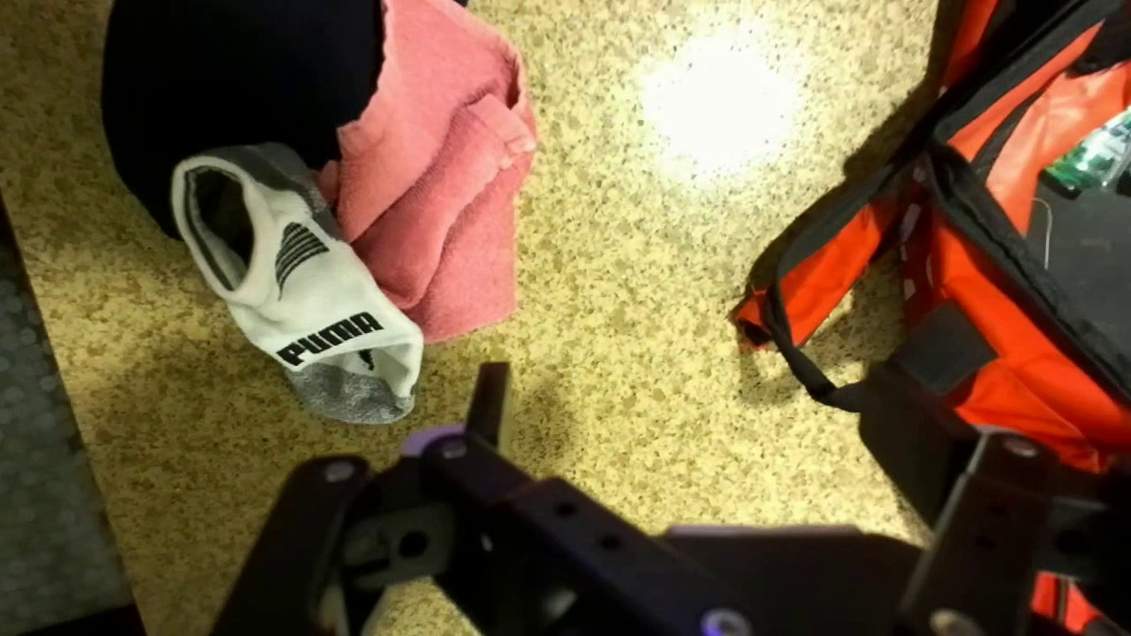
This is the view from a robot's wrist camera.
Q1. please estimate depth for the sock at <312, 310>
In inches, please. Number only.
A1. 12.4

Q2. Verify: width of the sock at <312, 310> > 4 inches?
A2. no

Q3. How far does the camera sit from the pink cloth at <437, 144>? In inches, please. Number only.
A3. 12.8

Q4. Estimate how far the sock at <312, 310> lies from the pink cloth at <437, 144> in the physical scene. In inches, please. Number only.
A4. 4.0

